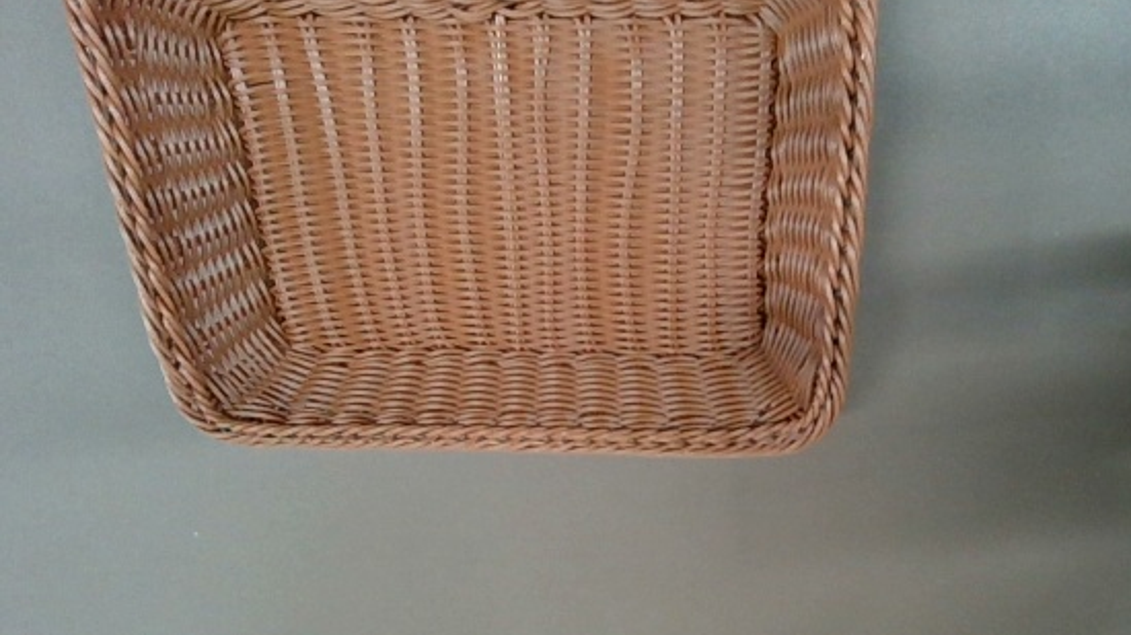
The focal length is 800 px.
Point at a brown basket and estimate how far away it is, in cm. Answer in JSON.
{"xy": [473, 177], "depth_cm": 41.5}
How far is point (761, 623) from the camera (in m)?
0.528
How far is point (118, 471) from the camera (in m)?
0.491
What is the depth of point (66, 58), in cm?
40.2
